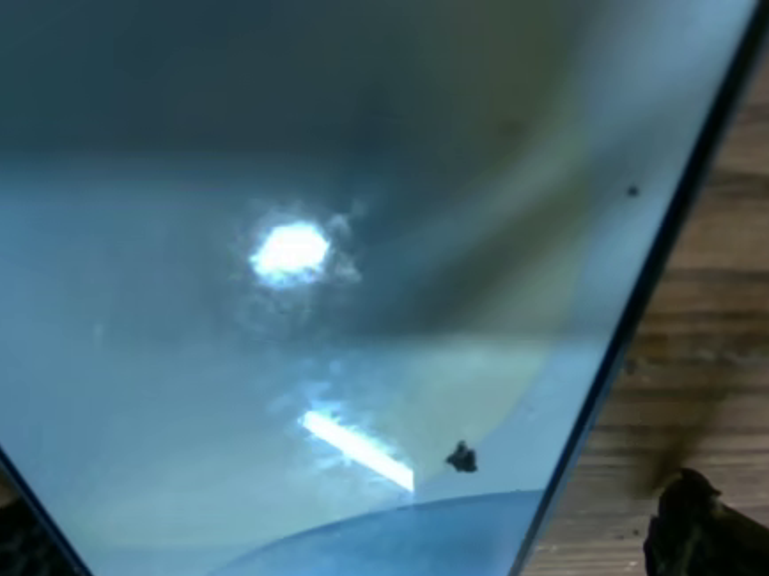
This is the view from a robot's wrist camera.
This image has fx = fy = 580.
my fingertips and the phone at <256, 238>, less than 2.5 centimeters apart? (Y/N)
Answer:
N
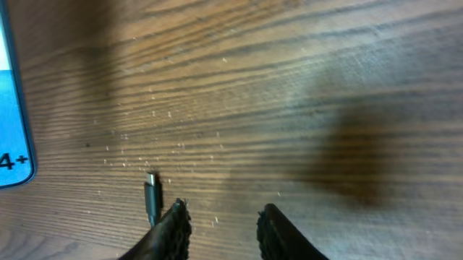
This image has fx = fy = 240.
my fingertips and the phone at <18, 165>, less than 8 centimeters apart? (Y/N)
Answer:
N
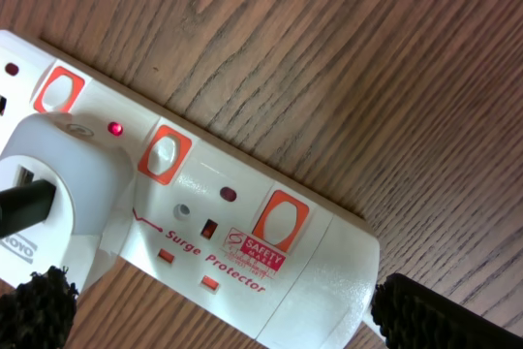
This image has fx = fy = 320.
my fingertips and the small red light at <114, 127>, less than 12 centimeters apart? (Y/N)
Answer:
Y
